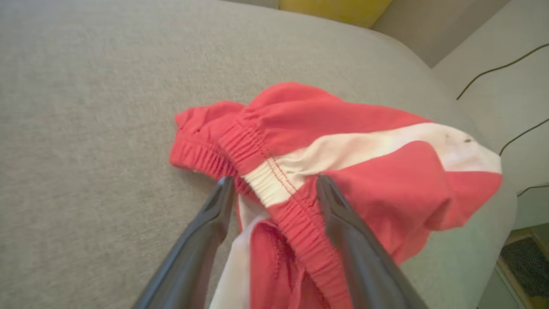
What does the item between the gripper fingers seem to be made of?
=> Thin woven fabric
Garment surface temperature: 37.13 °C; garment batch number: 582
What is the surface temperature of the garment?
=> 37.13 °C
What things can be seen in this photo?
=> A red and white garment on a grey surface, two dark gripper fingers, something yellow at the top, and some thin dark cables on the right.
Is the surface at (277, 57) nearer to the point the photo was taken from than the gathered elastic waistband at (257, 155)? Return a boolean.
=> false
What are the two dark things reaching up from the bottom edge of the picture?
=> The gripper's fingers
